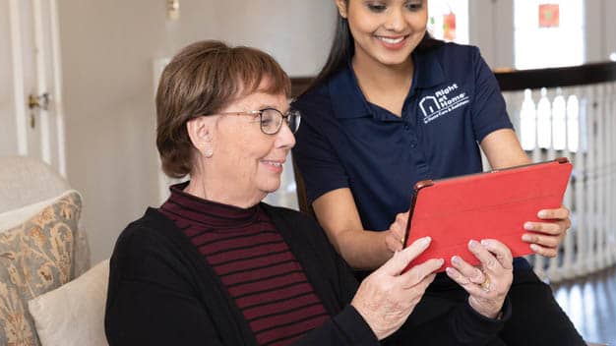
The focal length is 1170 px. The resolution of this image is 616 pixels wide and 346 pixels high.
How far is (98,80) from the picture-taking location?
4.52 meters

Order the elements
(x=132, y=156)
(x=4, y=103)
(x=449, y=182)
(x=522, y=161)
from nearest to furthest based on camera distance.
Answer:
(x=449, y=182)
(x=522, y=161)
(x=4, y=103)
(x=132, y=156)

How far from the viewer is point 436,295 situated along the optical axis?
7.07ft

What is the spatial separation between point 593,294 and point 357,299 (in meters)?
3.89

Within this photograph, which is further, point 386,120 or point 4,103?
point 4,103

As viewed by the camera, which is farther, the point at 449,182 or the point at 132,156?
the point at 132,156

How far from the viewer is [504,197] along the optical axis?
5.77 feet

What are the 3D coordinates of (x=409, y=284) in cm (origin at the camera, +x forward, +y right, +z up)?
(164, 14, -16)

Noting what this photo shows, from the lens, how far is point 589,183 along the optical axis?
5684 mm

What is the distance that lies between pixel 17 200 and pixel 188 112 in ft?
2.30

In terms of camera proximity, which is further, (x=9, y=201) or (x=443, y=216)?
(x=9, y=201)

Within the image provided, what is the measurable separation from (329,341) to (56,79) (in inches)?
108

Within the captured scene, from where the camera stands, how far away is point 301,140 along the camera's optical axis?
2.25m

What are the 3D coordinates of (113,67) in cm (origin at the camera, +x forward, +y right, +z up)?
(465, -77, 42)

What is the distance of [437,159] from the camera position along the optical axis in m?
2.22

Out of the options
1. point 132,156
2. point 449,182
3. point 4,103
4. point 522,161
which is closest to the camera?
point 449,182

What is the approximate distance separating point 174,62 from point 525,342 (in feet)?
2.75

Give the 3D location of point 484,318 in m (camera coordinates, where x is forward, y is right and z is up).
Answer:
(1.84, 0.28, -0.23)

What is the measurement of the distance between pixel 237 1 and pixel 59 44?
7.08 ft

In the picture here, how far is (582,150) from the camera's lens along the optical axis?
570 cm

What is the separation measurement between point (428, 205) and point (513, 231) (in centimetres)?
21

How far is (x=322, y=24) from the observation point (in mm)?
8493

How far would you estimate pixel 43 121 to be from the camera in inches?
161
